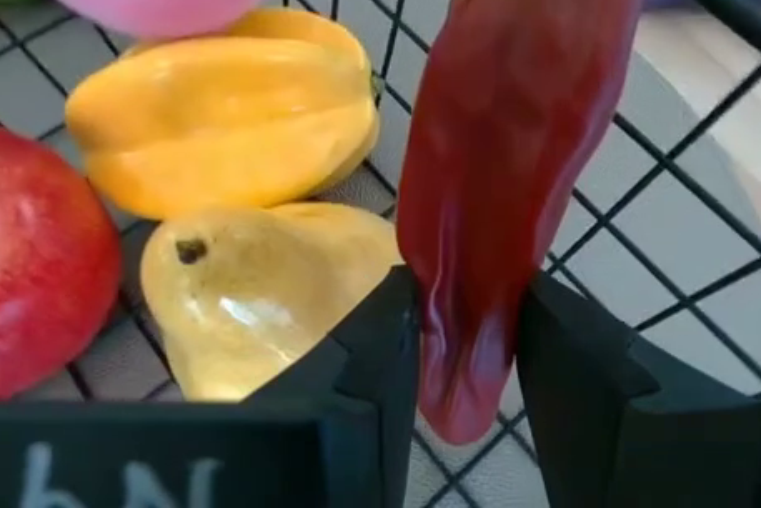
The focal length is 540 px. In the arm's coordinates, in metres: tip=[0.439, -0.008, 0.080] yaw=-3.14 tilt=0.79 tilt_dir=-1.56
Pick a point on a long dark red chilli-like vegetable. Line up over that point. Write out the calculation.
Long dark red chilli-like vegetable: pixel (520, 142)
Spot straight below the gripper: (460, 295)
Offset right in the picture: about 0.008 m
Offset up in the picture: about 0.016 m
Picture right, in the arm's axes = (cos(yaw), sin(yaw)) = (cos(-3.14), sin(-3.14)) = (-1.000, -0.002)
Picture up, in the arm's axes = (-sin(yaw), cos(yaw)) = (0.002, -1.000)
Move = offset right * picture right + offset up * picture up = 0.008 * (-1.000, -0.002) + 0.016 * (0.002, -1.000) = (-0.008, -0.016) m
New position = tip + move = (0.439, -0.008) + (-0.008, -0.016) = (0.431, -0.024) m
Distance to move = sqrt((-0.008)^2 + (-0.016)^2) = 0.018 m
Already lined up (within 0.02 m)? 0.018 < 0.02, so yes
